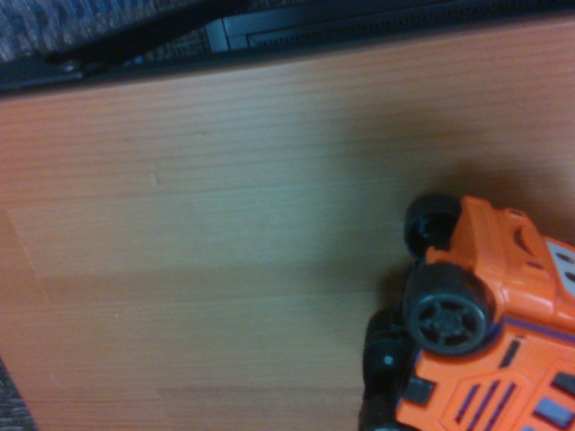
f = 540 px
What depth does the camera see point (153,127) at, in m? 0.175 m
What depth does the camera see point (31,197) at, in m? 0.195 m
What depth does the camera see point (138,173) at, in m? 0.184 m
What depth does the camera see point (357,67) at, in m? 0.155 m
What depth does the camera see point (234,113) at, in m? 0.169 m
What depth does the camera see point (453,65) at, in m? 0.151 m
